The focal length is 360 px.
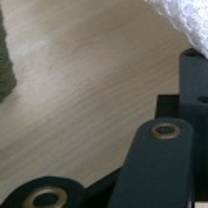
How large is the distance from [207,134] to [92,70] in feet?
0.310

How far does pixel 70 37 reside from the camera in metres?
0.169

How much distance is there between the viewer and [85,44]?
169 millimetres

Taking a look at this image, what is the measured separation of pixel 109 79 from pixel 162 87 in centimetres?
2.4

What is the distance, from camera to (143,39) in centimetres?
17.3

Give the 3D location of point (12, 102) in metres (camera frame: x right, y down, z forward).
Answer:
(-0.035, -0.001, 0.158)

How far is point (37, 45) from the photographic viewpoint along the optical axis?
0.167 metres

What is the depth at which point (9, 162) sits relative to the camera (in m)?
0.151

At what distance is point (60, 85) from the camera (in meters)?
0.162

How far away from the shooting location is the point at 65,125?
0.157 m

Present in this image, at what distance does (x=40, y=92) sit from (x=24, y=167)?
1.21 inches

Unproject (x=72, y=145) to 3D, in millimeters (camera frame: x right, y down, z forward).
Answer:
(-12, 17, 155)

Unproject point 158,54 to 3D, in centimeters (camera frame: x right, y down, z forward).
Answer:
(2.6, -2.4, 17.1)

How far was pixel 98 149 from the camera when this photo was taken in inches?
6.12

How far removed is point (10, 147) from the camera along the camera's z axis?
0.153 meters

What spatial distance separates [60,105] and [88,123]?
0.014 metres
